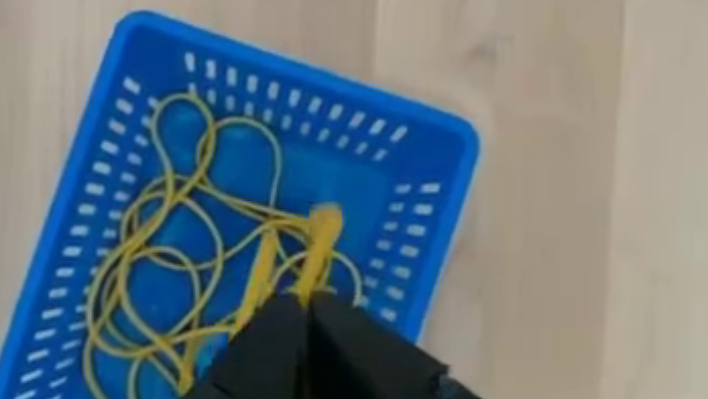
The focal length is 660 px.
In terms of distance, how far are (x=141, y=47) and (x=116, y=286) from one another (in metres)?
0.085

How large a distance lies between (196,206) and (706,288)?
0.641 feet

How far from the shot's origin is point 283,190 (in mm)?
244

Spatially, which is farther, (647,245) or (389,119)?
(647,245)

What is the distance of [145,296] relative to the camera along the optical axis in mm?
234

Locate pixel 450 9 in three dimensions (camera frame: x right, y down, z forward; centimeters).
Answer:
(3.5, -7.2, 26.1)

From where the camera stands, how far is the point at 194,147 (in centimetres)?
23.9

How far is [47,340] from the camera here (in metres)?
0.199

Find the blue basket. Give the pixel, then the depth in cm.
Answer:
(127,108), 20.5 cm

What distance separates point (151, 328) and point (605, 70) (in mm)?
197

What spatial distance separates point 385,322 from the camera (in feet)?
0.693

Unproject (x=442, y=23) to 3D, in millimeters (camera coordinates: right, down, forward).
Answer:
(32, -67, 260)

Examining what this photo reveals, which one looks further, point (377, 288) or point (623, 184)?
point (623, 184)

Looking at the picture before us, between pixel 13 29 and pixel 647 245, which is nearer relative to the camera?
pixel 13 29

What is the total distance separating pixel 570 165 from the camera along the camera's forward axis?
0.265 m

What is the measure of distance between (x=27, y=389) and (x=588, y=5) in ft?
0.804

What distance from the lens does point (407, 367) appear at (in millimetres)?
78

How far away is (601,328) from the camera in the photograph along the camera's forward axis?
0.265m
